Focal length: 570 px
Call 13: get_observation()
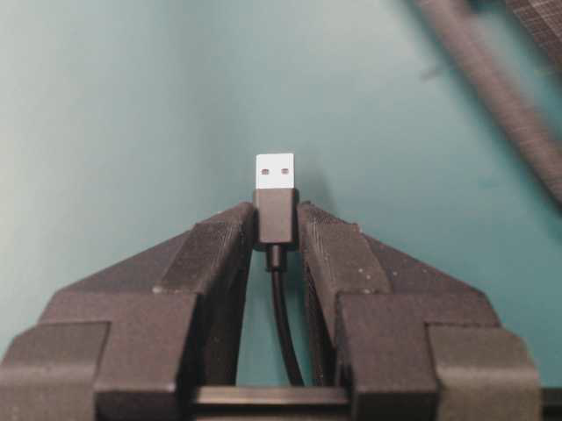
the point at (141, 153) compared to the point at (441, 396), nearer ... The point at (441, 396)
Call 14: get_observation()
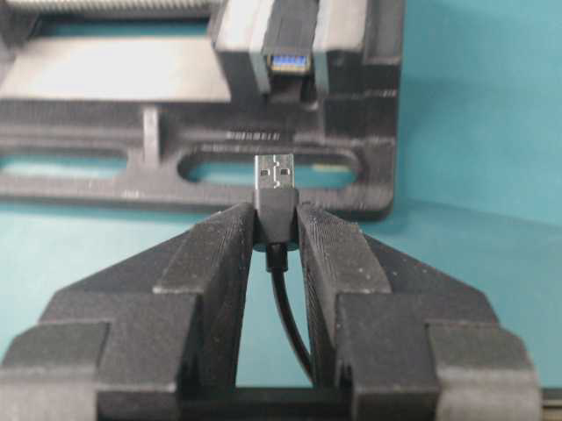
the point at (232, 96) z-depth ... 218 millimeters
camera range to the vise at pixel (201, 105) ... 224 millimeters
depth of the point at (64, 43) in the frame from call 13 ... 201 millimeters
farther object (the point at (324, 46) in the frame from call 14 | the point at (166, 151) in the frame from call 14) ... The point at (166, 151) in the frame from call 14
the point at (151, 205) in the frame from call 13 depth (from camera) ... 182 millimeters
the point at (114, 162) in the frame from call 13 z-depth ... 188 millimeters
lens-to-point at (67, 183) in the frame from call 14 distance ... 228 millimeters
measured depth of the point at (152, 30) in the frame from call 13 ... 201 millimeters
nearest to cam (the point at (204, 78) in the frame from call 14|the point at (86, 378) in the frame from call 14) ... The point at (86, 378) in the frame from call 14
